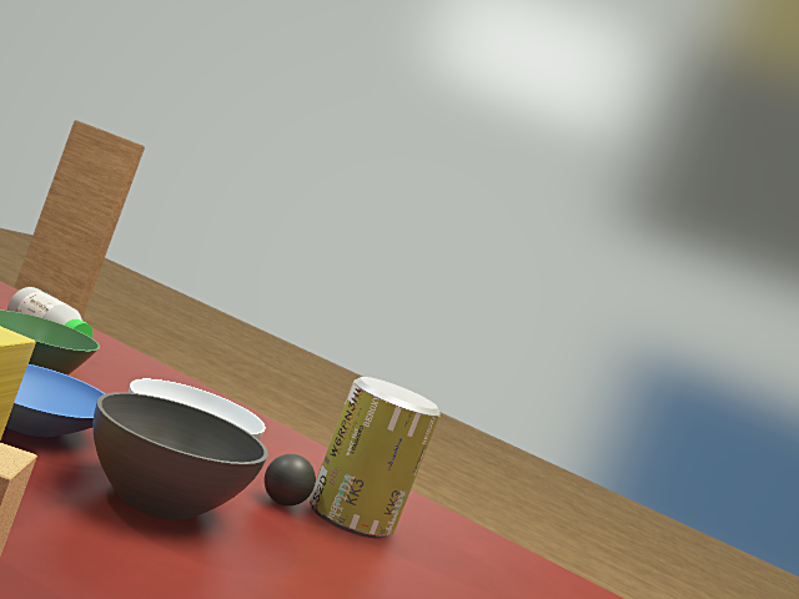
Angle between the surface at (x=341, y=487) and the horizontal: 90°
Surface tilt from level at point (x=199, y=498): 58°
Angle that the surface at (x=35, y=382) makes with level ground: 45°
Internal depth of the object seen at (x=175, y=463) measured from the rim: 4.7 centimetres
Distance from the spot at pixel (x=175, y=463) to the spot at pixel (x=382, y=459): 18.5 centimetres
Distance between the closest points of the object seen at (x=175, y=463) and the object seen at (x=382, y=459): 7.9 centimetres
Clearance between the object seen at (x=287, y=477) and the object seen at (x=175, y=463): 4.3 centimetres
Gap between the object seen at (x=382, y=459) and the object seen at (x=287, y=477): 0.5 centimetres
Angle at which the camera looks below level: 3°
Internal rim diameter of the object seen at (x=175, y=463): 11.2 centimetres
